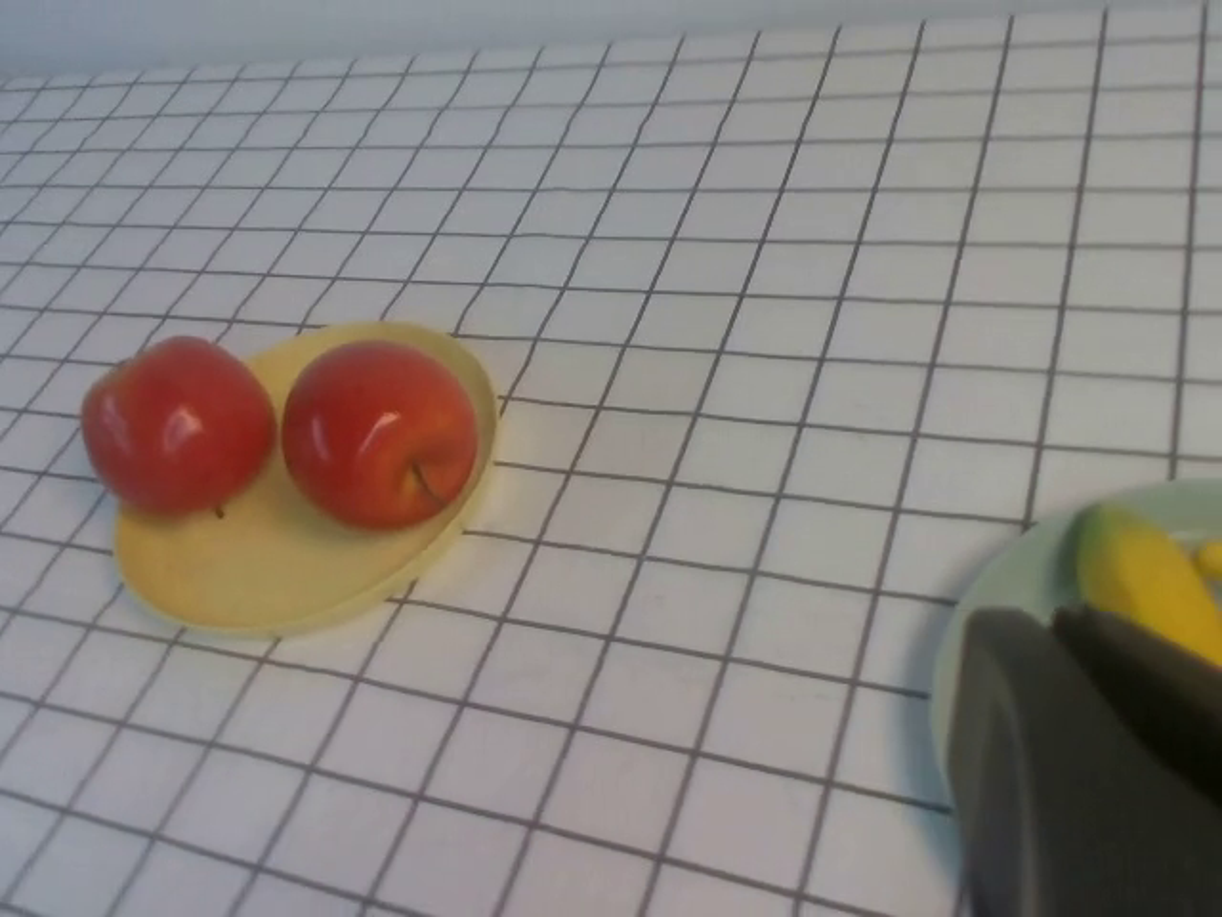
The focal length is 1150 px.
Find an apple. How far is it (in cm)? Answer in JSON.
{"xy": [379, 438], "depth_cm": 48.3}
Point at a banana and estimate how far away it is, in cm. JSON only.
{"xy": [1138, 577], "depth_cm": 39.0}
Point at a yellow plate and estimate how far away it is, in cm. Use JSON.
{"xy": [273, 568], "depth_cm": 54.7}
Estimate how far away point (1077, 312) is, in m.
0.520
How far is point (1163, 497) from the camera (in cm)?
42.8
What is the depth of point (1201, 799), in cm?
8.1
